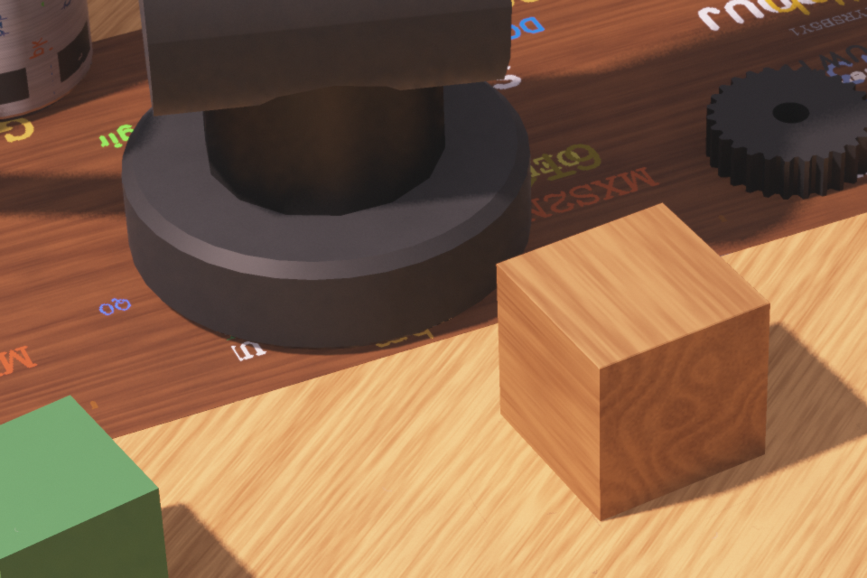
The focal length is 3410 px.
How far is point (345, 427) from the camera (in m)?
1.052
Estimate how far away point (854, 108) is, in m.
1.152
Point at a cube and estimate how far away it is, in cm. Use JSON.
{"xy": [632, 359], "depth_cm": 98.3}
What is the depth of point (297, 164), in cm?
106.9
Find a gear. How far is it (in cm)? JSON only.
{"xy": [787, 132], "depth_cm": 114.2}
